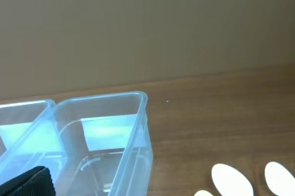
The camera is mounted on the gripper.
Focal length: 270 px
Q: To center the gripper's aim on the spoons @ 284,184, which vertical direction in the camera picture?
A: It has to go down to point at the spoons @ 284,184.
Q: What distance along the pointing axis separates the jaws from the spoons @ 284,184, in millimetres?
A: 178 millimeters.
Q: Where is the spoons @ 284,184 left-right relative to the gripper fingers, and how far, in millimetres?
A: 120 millimeters to the right to line up with the spoons @ 284,184.
